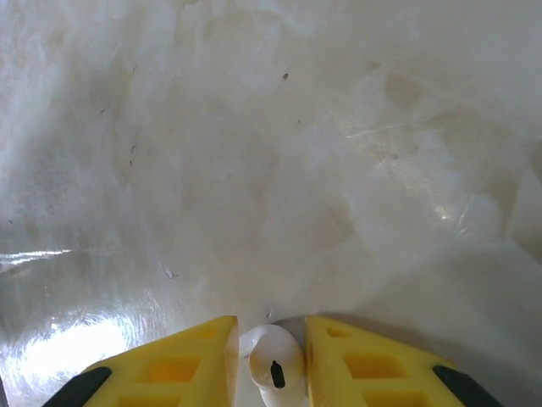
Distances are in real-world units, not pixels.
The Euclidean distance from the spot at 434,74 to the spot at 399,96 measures 0.4 inches.
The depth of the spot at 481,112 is 2.9 inches.
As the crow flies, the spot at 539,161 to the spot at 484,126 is 0.5 inches.
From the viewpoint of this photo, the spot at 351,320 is 3.5 inches away.
